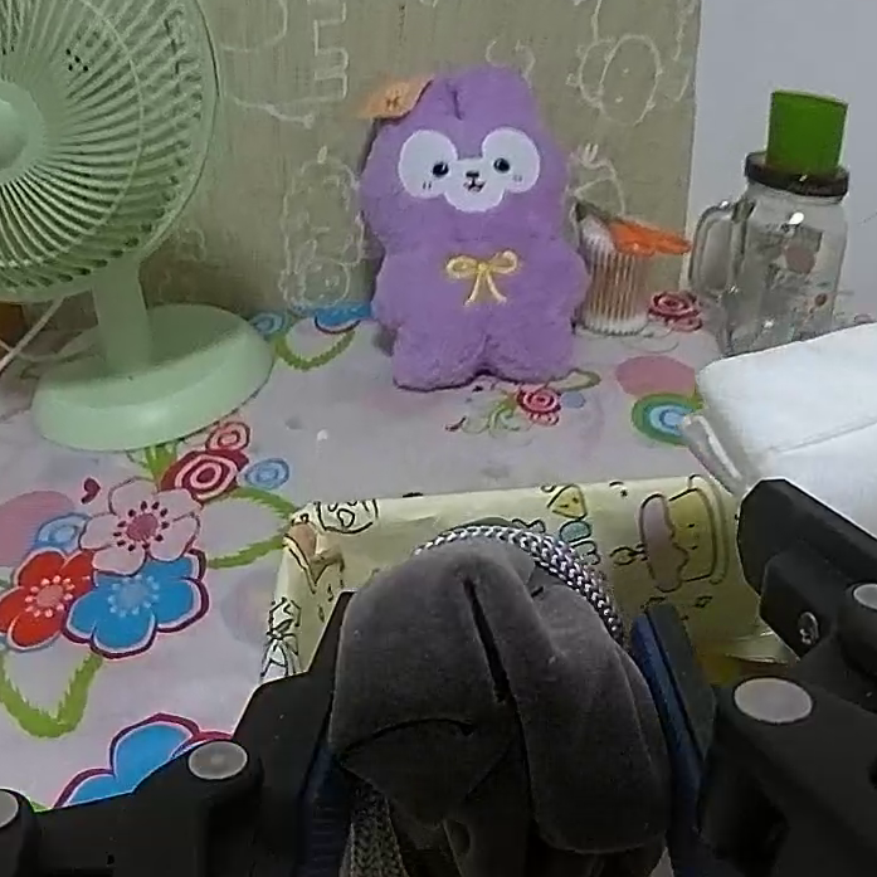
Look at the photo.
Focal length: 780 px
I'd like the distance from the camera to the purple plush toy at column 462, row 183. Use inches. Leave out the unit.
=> 18.3
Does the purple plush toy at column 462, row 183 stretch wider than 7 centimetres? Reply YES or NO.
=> YES
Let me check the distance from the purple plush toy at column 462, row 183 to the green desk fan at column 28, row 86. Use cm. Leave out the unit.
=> 26.6
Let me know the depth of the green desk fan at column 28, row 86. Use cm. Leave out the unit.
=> 27.7
